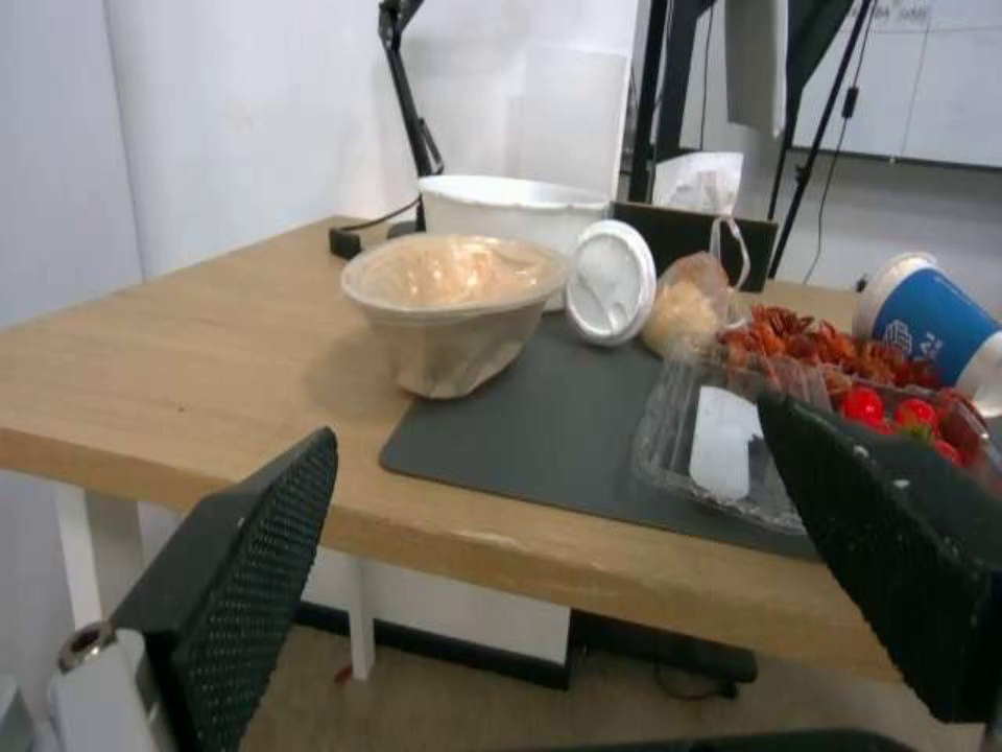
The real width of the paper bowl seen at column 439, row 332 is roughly 11.5 cm.
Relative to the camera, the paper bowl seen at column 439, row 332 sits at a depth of 30.9 cm.
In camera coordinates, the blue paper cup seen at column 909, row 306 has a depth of 44.9 cm.
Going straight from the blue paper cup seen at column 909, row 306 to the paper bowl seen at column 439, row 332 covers 42.2 cm.
